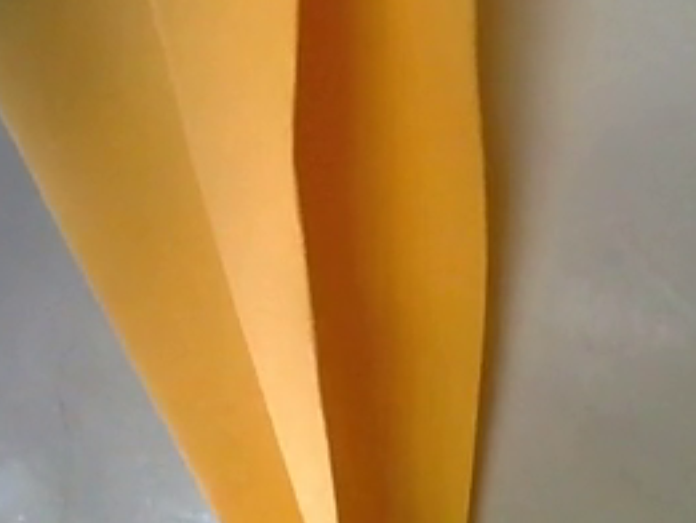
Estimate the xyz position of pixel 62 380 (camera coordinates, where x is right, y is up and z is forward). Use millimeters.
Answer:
(-38, -16, 138)

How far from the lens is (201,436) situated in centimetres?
10.8

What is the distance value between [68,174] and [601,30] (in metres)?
0.070

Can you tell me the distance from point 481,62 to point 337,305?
2.3 cm

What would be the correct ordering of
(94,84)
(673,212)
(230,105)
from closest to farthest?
(673,212), (230,105), (94,84)

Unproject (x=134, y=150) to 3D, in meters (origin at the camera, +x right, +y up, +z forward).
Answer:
(-0.022, 0.011, 0.106)

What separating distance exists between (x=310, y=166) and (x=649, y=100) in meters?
0.028

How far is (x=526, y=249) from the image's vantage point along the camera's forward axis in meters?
0.079

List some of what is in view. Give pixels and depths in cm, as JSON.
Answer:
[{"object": "folded paper", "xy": [393, 148], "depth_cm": 8.0}]

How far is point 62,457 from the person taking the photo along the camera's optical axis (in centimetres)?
14.3

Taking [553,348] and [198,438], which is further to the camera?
[198,438]

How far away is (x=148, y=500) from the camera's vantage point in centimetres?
12.9

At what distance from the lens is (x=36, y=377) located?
0.144 m

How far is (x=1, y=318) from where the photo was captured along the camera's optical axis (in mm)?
148

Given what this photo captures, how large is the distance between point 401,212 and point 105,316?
5.7 cm

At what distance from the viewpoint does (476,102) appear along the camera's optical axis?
77 mm

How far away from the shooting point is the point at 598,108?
7.2 centimetres

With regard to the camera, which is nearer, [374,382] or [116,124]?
[374,382]
